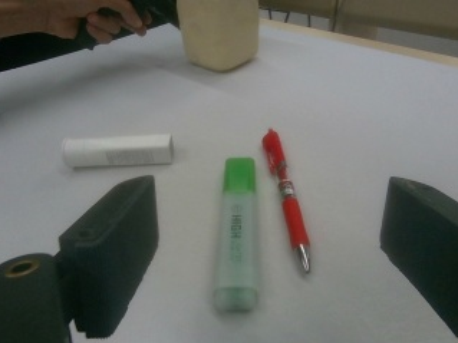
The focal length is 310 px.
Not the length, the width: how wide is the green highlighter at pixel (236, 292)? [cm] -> 2.2
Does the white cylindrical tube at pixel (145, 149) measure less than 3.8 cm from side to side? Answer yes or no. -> yes
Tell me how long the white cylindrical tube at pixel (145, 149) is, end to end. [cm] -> 9.0
